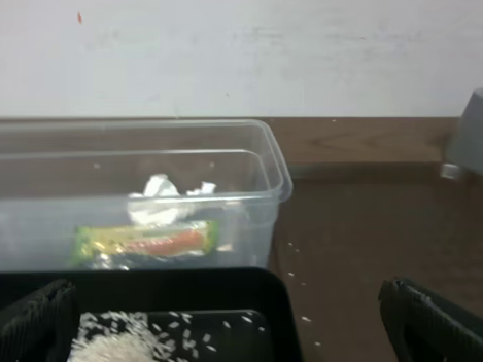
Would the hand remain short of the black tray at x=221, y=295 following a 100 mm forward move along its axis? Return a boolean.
true
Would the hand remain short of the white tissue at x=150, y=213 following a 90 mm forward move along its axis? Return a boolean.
true
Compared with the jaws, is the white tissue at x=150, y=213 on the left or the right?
left
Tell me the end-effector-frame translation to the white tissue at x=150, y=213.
54 mm to the left / 53 mm down / 128 mm forward
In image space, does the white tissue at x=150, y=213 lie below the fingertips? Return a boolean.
false
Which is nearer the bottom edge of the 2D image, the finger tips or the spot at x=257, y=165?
the finger tips
